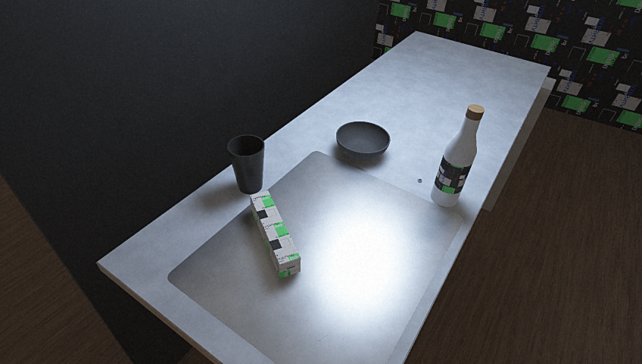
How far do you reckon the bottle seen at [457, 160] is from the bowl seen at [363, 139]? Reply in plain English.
The bottle seen at [457, 160] and the bowl seen at [363, 139] sit about 29.9 centimetres from each other.
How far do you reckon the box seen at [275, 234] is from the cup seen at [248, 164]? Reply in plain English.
The box seen at [275, 234] and the cup seen at [248, 164] sit about 16.2 centimetres from each other.
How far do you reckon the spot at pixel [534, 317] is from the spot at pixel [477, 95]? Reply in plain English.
The spot at pixel [534, 317] and the spot at pixel [477, 95] sit about 107.0 centimetres from each other.
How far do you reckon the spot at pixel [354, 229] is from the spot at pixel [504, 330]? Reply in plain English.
The spot at pixel [354, 229] and the spot at pixel [504, 330] sit about 122.0 centimetres from each other.
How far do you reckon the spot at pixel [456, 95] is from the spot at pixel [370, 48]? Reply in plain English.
The spot at pixel [456, 95] and the spot at pixel [370, 48] sit about 68.4 centimetres from each other.
